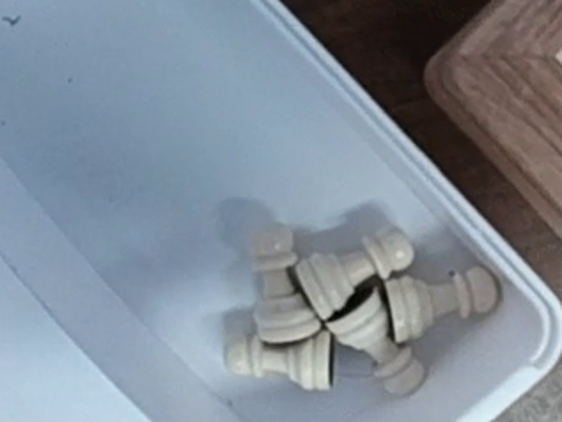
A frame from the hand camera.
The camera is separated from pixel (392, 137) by 111 millimeters.
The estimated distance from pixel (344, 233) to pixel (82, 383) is 87 millimeters.
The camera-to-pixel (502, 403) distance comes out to 114 millimeters.
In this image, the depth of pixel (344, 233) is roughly 150 millimeters.
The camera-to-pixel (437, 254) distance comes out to 148 millimeters.
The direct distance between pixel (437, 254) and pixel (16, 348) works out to 123 millimeters.
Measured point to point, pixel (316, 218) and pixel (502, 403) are 65 millimeters apart.
